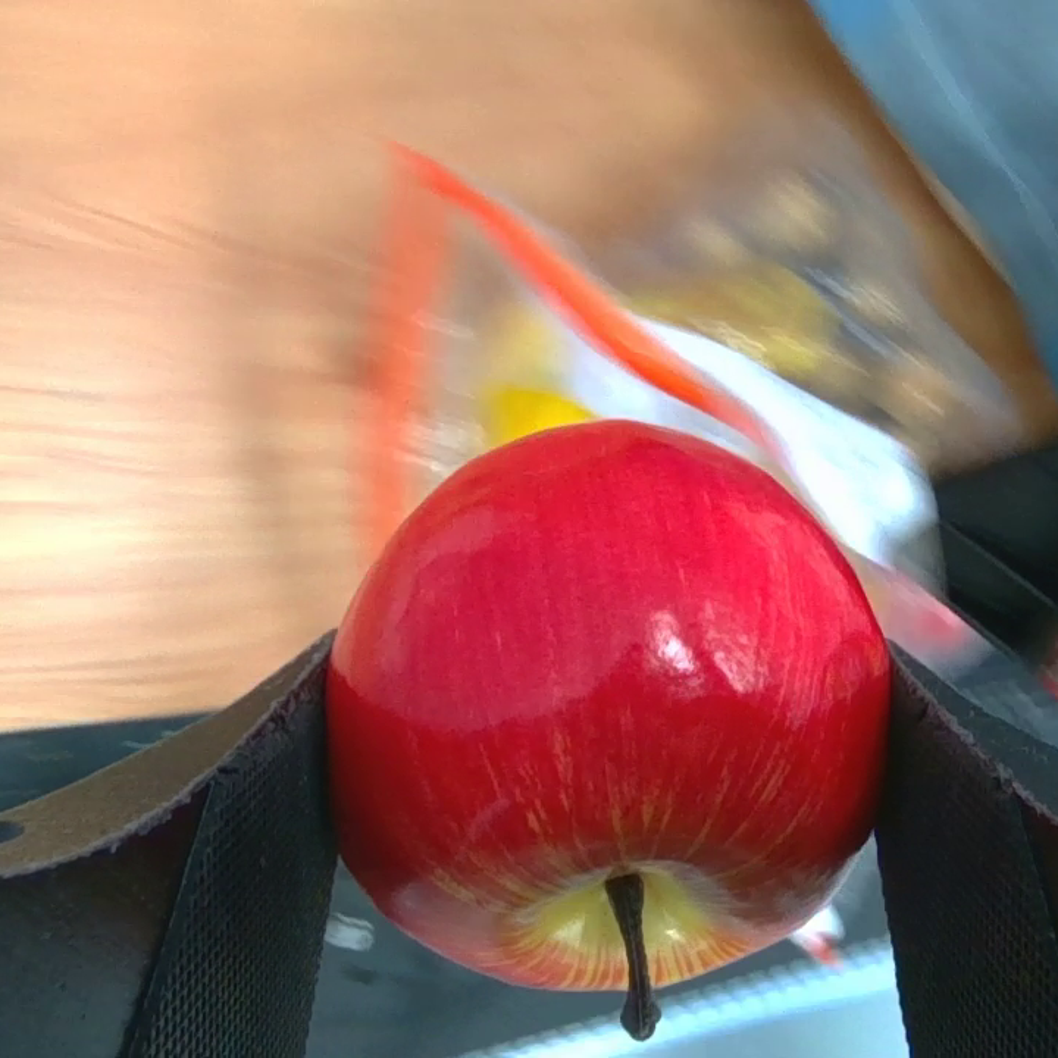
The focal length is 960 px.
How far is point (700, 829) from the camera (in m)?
0.103
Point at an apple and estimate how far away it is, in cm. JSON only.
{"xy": [612, 663], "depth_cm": 9.9}
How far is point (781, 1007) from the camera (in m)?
0.431
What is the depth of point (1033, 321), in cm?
35.8
